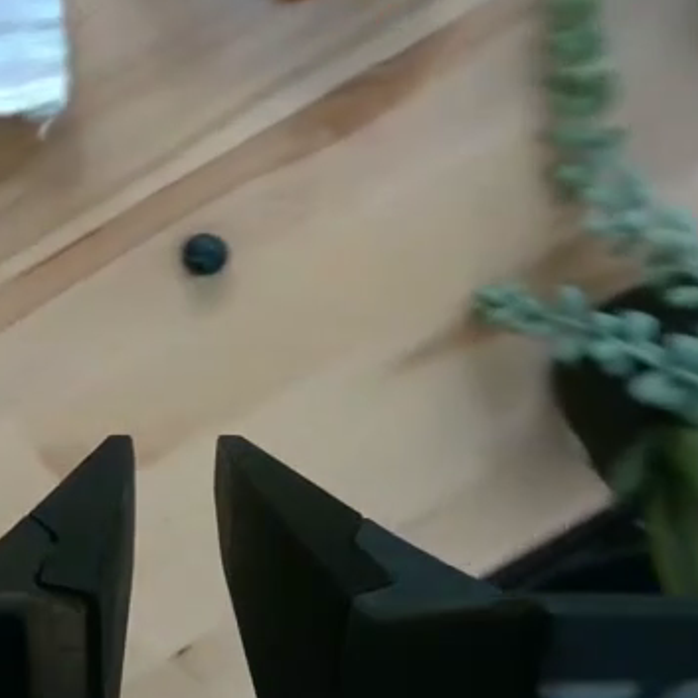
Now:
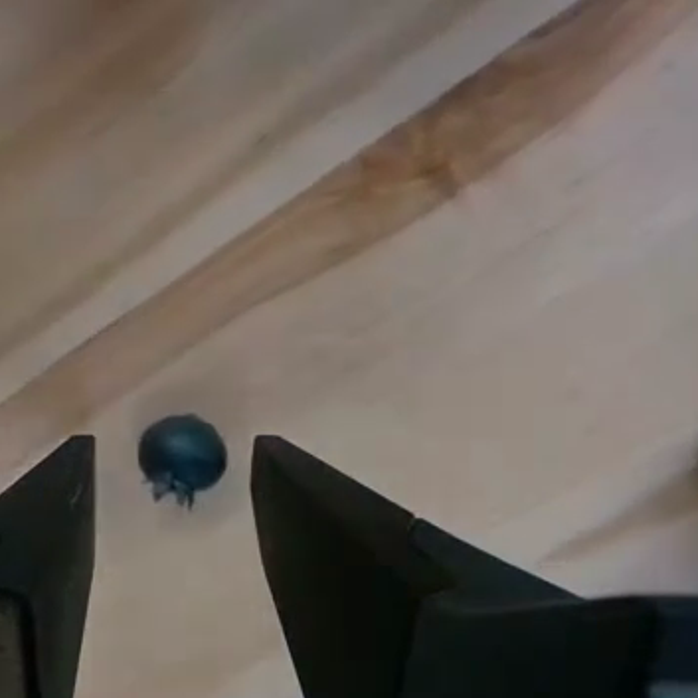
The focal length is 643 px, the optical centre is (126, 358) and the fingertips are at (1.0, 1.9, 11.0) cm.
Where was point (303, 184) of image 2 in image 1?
[272, 121]
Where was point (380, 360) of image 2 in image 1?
[306, 221]
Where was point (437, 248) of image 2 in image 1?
[335, 163]
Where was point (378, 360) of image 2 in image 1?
[305, 220]
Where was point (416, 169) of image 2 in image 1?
[325, 121]
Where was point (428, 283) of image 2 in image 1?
[330, 181]
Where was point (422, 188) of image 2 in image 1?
[328, 131]
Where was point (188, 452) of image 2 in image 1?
[210, 249]
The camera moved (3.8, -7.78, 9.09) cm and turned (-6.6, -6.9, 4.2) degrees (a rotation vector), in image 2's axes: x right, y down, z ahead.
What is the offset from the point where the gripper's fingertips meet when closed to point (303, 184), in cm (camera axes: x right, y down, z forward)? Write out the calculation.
Same point in image 1: (272, 121)
Lens distortion: small
Corrected for the turn = (272, 121) rotated by (6.6, 6.9, -4.2) degrees = (344, 8)
Parallax in y = 8 - 184 = -176 px
Pixels from centre = 8 - 358 = -350 px
Depth = (focal length * move down - pixels from centre * move ahead) / parallax = (643 * (-7.78) - (-350) * 9.09) / (-176) = (-5002.54 - (-3181.5)) / (-176) = -1821.04 / (-176) = 10.3 cm
Right of the camera = (x - centre x) * depth / focal length = (303 - 126) * 10.3 / 643 = 2.8 cm
Down from the camera = (y - centre y) * depth / focal length = (184 - 358) * 10.3 / 643 = -2.8 cm
Offset = (right, down, depth) - fingertips = (2.8, -2.8, 10.3) - (1.0, 1.9, 11.0) = (1.8, -4.7, -0.7) cm
Between the fingers? no
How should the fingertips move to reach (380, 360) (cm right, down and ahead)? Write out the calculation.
Same point in image 1: (306, 221)
Lens distortion: small
Corrected for the turn = (306, 221) rotated by (6.6, 6.9, -4.2) degrees = (386, 117)
Parallax in y = 117 - 360 = -243 px
Pixels from centre = 117 - 358 = -241 px
Depth = (focal length * move down - pixels from centre * move ahead) / parallax = (643 * (-7.78) - (-241) * 9.09) / (-243) = (-5002.54 - (-2190.69)) / (-243) = -2811.85 / (-243) = 11.6 cm
Right of the camera = (x - centre x) * depth / focal length = (380 - 126) * 11.6 / 643 = 4.6 cm
Down from the camera = (y - centre y) * depth / focal length = (360 - 358) * 11.6 / 643 = 0.0 cm
Offset = (right, down, depth) - fingertips = (4.6, 0.0, 11.6) - (1.0, 1.9, 11.0) = (3.6, -1.9, 0.6) cm
Between the fingers? maybe
